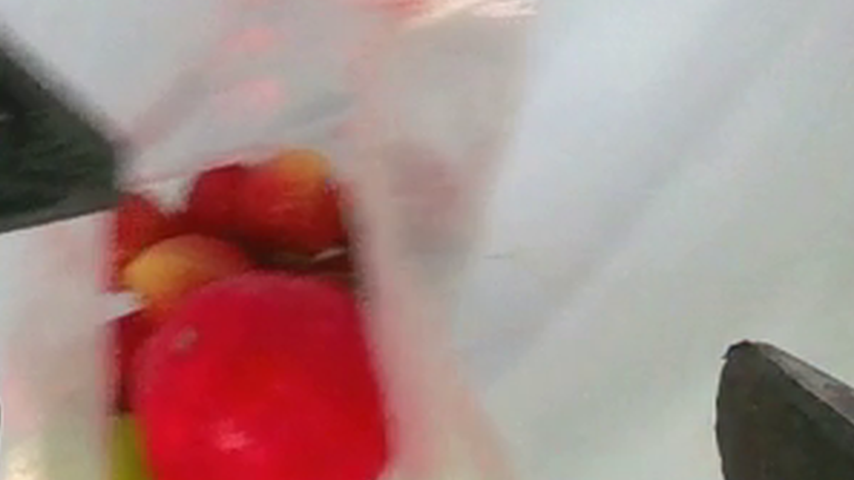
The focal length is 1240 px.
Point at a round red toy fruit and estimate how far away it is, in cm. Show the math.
Position in the image: (260, 389)
Opposite edges: (141, 432), (378, 381)
Span in pixels = sqrt((378 - 141)^2 + (432 - 381)^2) = 242 px
Actual span: about 6.5 cm
Depth = focal length * actual span / span in pixels = 1240 * 6.5 / 242 = 33.3 cm
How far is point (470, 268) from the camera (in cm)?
46.6
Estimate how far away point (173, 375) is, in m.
0.329
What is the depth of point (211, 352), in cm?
32.8
